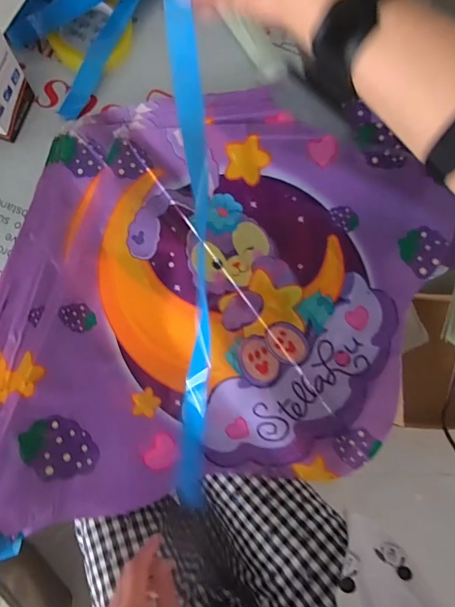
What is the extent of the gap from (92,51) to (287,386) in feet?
1.684

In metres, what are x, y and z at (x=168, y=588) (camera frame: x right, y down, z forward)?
(-0.059, 0.281, 0.385)

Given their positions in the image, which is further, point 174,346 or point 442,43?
point 174,346

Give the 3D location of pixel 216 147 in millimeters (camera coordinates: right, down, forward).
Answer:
(-16, -201, 505)

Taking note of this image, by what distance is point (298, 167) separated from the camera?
0.534 m

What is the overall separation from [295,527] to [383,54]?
18.50 inches

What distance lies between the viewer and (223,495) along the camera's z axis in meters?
0.500

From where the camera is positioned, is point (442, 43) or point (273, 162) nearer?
point (442, 43)

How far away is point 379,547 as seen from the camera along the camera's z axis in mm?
483

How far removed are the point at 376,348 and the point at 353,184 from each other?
0.742 feet

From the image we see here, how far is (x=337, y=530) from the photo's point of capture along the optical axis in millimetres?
476

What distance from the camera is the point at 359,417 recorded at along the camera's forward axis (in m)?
0.523

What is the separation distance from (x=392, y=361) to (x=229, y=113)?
1.286ft

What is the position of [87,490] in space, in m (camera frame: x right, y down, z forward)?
(-0.174, 0.232, 0.476)

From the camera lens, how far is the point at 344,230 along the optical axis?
1.815 ft

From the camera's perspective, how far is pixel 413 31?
229 millimetres

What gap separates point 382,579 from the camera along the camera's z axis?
0.438 meters

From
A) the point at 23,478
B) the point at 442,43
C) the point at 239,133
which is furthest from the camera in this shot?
the point at 239,133

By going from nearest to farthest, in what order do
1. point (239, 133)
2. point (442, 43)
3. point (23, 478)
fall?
point (442, 43)
point (23, 478)
point (239, 133)

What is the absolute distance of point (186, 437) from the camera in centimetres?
46.0

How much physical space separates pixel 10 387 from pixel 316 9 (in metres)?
0.470

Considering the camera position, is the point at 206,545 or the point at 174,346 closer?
the point at 174,346

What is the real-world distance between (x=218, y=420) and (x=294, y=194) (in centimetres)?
31.7
